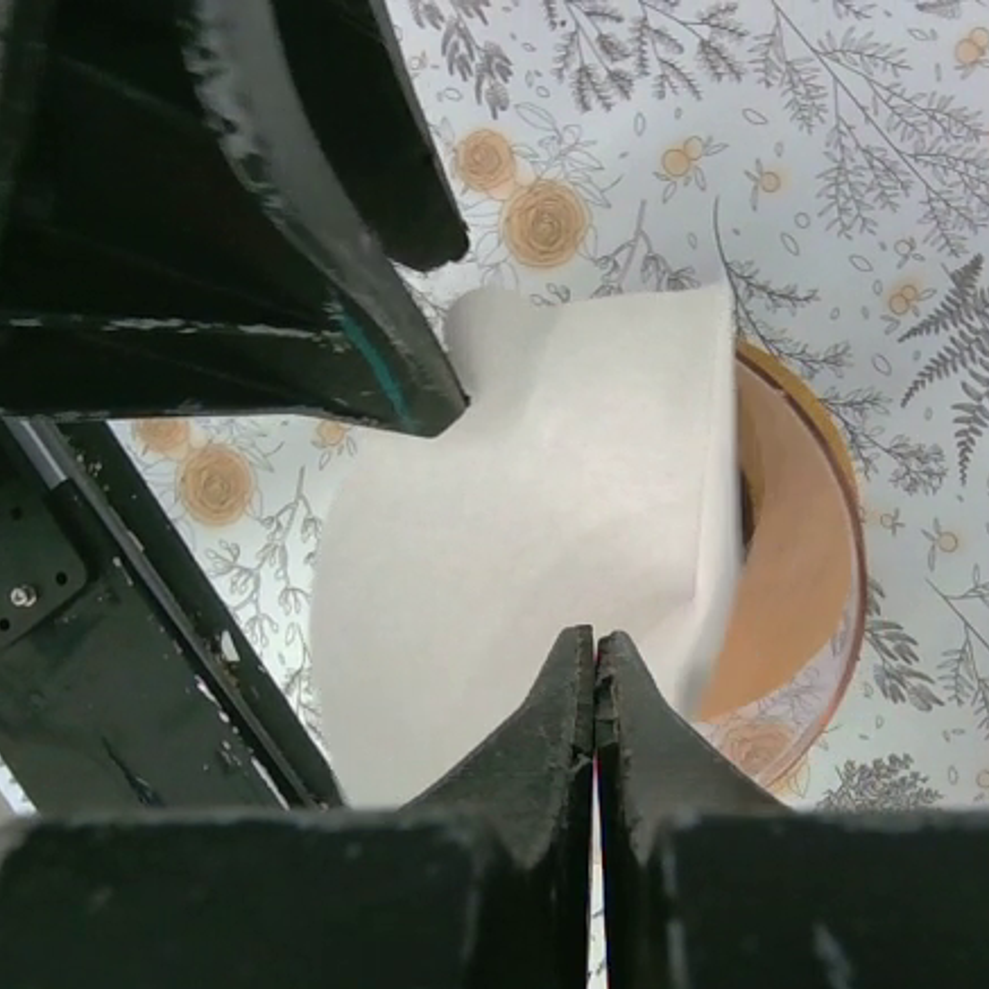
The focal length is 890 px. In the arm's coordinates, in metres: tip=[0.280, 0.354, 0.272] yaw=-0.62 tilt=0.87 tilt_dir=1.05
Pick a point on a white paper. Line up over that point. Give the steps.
White paper: pixel (573, 503)
Where the gripper would land: (667, 574)
Offset right in the picture ≈ -0.007 m
Offset up in the picture ≈ 0.026 m
Picture right, in the arm's axes = (cos(yaw), sin(yaw)) = (cos(-0.62), sin(-0.62)) = (0.814, -0.581)
Picture up, in the arm's axes = (-sin(yaw), cos(yaw)) = (0.581, 0.814)
Move = offset right * picture right + offset up * picture up = -0.007 * (0.814, -0.581) + 0.026 * (0.581, 0.814) = (0.009, 0.025) m
New position = tip + move = (0.280, 0.354) + (0.009, 0.025) = (0.289, 0.379) m
Length of the move = sqrt(0.009^2 + 0.025^2) = 0.027 m
Lined up before the move (within 0.02 m)? 0.027 >= 0.02, so no
